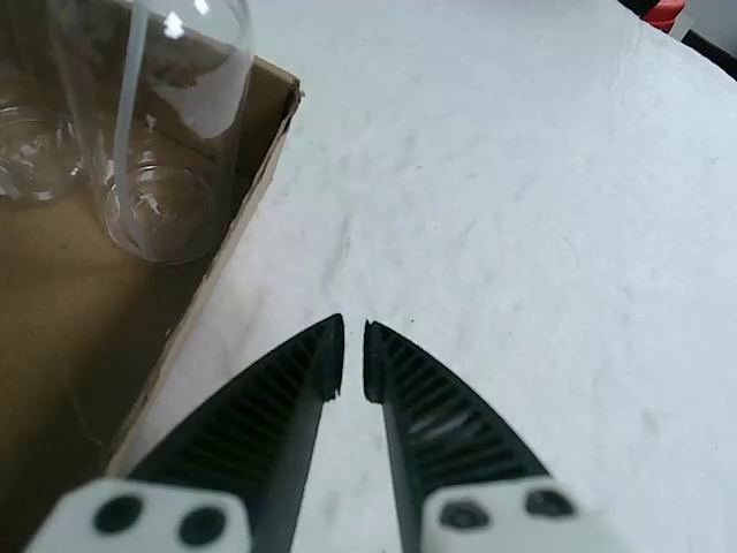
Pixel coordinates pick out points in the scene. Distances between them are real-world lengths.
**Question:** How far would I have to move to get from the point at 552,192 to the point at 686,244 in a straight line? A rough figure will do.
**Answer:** 9 centimetres

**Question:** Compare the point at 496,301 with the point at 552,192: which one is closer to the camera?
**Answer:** the point at 496,301

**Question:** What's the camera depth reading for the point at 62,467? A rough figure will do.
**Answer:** 14 centimetres

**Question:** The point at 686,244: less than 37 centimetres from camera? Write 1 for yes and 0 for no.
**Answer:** 1

